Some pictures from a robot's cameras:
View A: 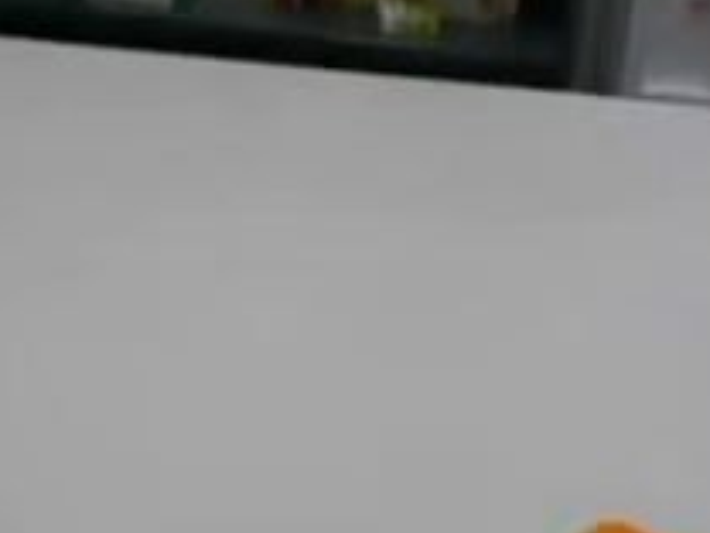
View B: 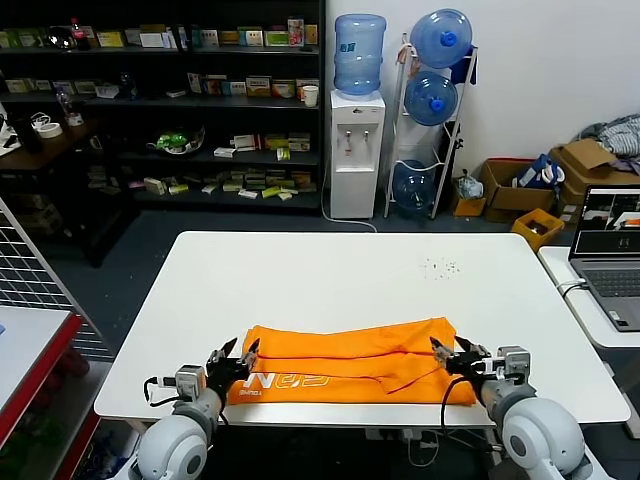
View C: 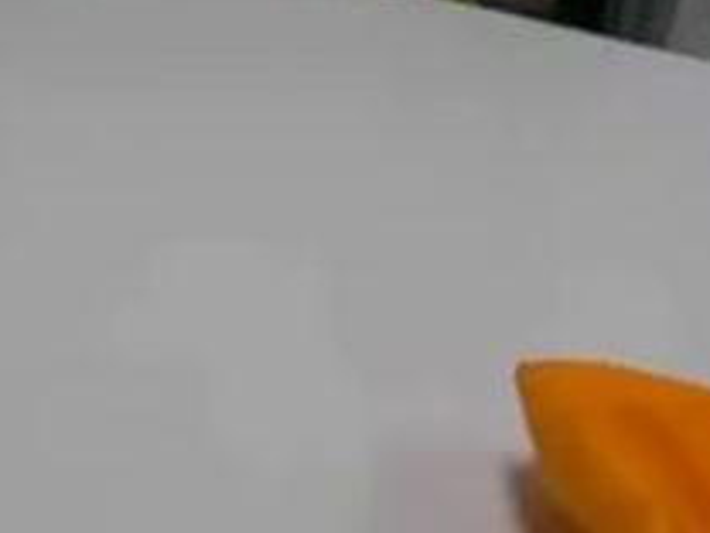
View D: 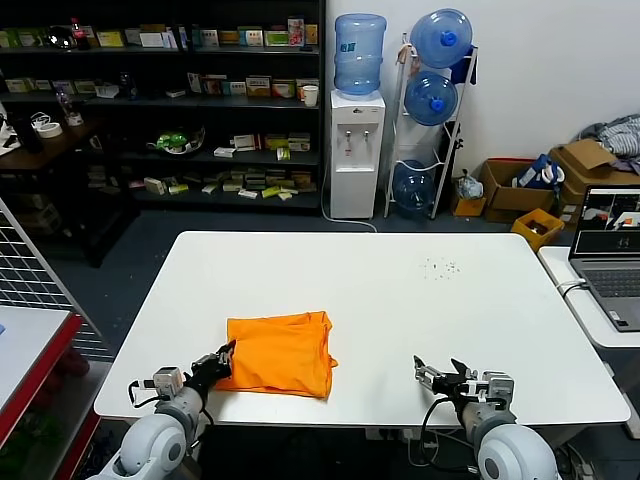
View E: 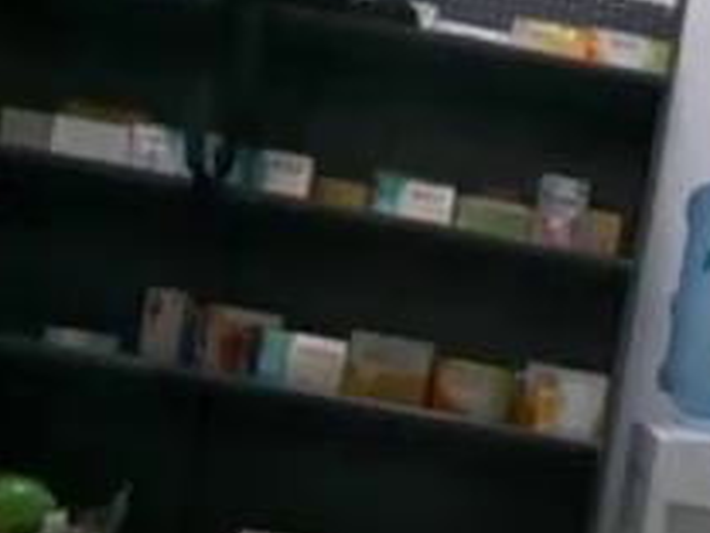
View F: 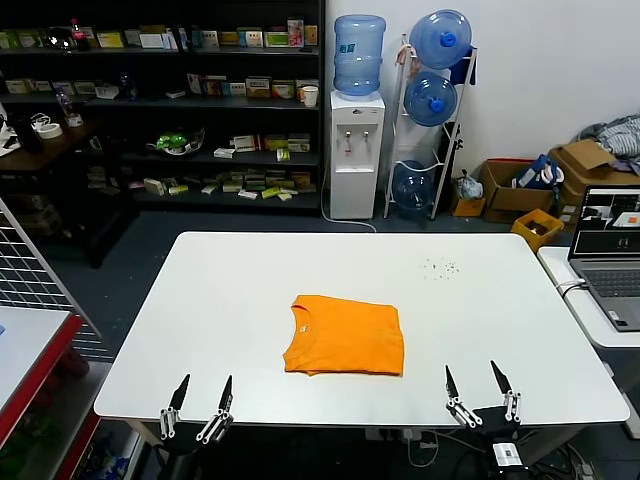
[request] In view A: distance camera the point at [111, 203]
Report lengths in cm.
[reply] 49.6 cm
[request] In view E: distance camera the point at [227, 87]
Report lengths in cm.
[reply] 193.9 cm
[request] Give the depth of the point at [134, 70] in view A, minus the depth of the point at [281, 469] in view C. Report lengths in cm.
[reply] 35.7 cm
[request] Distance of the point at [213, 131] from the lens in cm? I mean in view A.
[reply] 56.3 cm
